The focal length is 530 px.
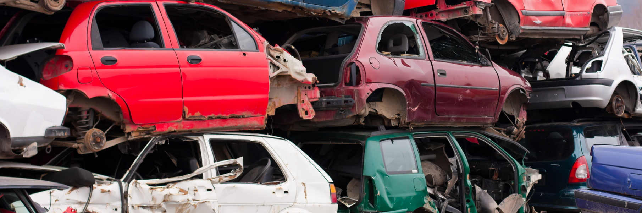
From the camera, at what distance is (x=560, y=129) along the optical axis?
7238 millimetres

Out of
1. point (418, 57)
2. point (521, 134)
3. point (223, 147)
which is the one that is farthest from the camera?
point (521, 134)

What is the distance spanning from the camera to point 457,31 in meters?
8.12

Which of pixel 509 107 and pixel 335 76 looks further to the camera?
pixel 509 107

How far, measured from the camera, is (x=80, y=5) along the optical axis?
175 inches

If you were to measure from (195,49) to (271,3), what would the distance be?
1.15 metres

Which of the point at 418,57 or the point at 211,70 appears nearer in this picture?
the point at 211,70

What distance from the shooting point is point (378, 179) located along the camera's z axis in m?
5.18

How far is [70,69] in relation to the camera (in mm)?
4051

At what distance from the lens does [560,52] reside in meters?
9.93

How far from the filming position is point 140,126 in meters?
4.38

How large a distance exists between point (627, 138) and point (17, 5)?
805 cm

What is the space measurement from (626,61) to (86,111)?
8561 mm

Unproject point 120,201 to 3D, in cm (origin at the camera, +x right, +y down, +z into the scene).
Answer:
(-139, 66, 372)

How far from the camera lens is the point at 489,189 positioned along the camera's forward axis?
23.0ft

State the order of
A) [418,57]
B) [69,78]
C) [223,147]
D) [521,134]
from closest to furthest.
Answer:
[69,78] < [223,147] < [418,57] < [521,134]

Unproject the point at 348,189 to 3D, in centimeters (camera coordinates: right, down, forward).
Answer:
(30, 87, 567)

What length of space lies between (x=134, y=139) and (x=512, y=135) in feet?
17.3

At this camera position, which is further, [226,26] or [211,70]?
[226,26]

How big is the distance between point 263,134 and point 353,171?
1230 mm

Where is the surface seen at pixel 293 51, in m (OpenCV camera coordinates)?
(-0.35, -0.70, 6.79)

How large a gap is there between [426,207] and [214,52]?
8.67 feet

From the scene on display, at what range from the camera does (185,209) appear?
155 inches
